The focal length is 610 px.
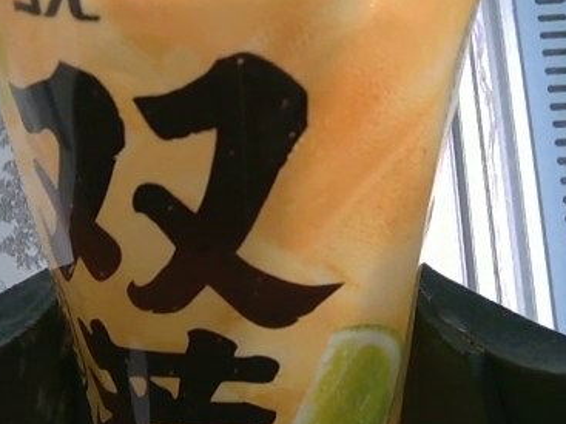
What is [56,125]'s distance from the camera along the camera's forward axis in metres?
0.065

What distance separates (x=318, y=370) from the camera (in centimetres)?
8.5

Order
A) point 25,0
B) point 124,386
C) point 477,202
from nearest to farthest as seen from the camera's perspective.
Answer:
1. point 25,0
2. point 124,386
3. point 477,202

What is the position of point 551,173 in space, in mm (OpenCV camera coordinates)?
(155, -23, 360)

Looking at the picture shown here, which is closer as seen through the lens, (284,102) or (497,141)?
(284,102)

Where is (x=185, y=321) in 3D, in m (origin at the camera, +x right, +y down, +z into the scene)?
(-0.012, 0.014, 0.076)

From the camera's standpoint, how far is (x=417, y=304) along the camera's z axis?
101mm

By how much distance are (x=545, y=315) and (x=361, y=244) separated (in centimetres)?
31.1

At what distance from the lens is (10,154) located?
1.166 feet

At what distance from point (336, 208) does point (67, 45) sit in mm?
35

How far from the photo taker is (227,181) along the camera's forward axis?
6.6cm

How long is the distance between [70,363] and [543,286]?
31.5 cm

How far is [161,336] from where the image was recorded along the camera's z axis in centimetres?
7.8

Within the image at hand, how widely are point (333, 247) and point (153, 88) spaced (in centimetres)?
2.9

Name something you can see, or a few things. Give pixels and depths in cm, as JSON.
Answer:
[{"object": "metal rail", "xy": [548, 97], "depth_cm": 36.4}]

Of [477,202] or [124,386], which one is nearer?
[124,386]

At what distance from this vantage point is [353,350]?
8.6 centimetres

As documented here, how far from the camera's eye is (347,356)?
86 millimetres
